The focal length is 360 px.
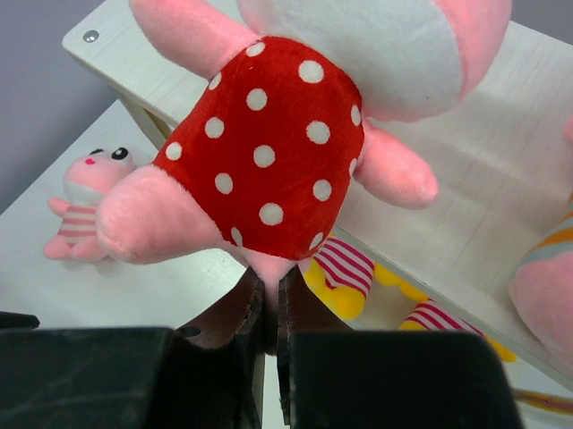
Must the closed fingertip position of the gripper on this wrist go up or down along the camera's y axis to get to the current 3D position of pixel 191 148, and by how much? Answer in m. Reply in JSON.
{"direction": "up", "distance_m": 0.042}

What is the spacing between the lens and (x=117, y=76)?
0.819ft

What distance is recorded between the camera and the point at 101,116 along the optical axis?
26.33 inches

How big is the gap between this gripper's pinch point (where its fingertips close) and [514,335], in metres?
0.12

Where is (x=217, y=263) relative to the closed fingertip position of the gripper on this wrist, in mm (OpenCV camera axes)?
(-107, 54, 411)

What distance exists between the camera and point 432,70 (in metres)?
0.11

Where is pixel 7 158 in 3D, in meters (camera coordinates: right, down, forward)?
(-0.486, -0.101, 0.606)

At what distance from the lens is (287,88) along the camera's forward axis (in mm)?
108

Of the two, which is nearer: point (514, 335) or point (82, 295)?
point (514, 335)

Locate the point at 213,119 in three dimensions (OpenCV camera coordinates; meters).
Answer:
(-0.024, -0.032, 0.114)

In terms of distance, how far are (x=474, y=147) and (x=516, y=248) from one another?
0.06 metres

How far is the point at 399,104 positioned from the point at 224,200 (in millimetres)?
68

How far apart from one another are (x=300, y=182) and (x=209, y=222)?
35mm

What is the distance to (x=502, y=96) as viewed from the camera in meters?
0.22

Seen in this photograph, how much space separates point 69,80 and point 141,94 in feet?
1.66

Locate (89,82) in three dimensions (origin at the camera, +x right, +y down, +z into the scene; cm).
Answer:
(-37.4, -25.2, 65.7)

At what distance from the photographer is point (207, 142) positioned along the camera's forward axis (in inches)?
4.55

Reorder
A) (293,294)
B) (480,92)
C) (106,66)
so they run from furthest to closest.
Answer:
1. (106,66)
2. (480,92)
3. (293,294)

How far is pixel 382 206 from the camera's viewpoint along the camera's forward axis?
20.0 cm

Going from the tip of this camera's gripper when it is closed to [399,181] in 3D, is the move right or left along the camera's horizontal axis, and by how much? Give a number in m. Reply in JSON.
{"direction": "right", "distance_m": 0.046}

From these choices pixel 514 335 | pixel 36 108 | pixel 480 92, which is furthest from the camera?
pixel 36 108

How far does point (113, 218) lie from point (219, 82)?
55mm

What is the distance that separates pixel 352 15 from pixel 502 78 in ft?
0.57

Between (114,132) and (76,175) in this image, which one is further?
(114,132)

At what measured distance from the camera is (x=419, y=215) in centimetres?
19.7

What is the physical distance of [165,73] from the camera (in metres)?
0.25
